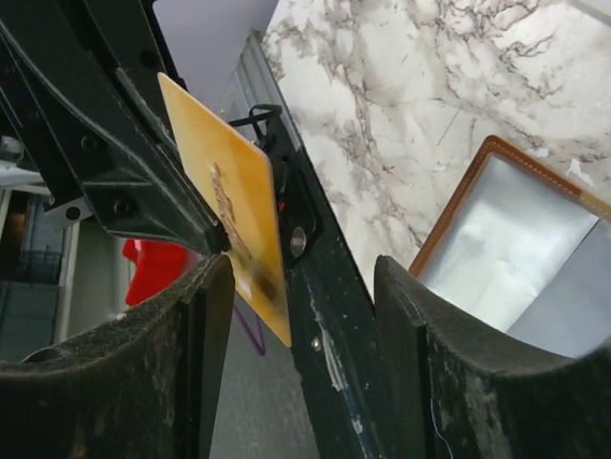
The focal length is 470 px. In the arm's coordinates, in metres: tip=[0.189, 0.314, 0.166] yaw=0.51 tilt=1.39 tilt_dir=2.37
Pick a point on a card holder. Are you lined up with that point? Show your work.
Card holder: pixel (535, 257)
Where the gripper would land if lowered vertically: (302, 262)
Gap right in the picture ≈ -0.016 m, ignoring height (the point only appears right of the landing spot because of the viewpoint)
Gap up in the picture ≈ 0.024 m
Picture right, in the arm's axes = (cos(yaw), sin(yaw)) = (cos(0.51), sin(0.51)) = (0.873, 0.488)
Picture up, in the arm's axes = (-sin(yaw), cos(yaw)) = (-0.488, 0.873)
Move = gap right × picture right + gap up × picture up = -0.016 × (0.873, 0.488) + 0.024 × (-0.488, 0.873) = (-0.026, 0.013) m
Target = tip + move = (0.189, 0.314) + (-0.026, 0.013) = (0.163, 0.327) m
Distance to move = √((-0.026)² + 0.013²) = 0.029 m
Lined up (within 0.02 m)? 0.029 ≥ 0.02, so no
